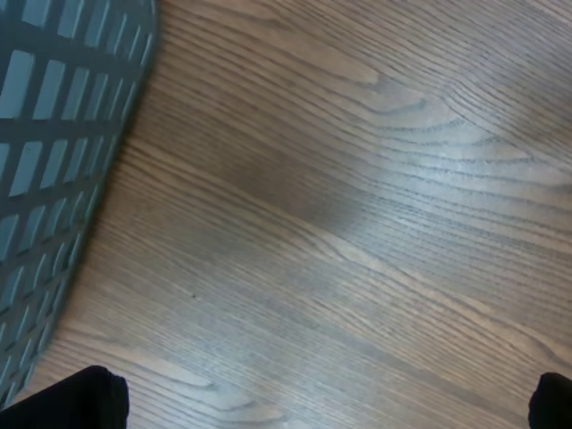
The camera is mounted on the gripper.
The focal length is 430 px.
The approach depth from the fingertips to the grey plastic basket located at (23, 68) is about 101 mm.
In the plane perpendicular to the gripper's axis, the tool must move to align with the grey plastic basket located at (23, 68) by 113 mm to the left and 60 mm up.
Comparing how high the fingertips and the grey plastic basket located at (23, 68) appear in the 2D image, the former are lower.
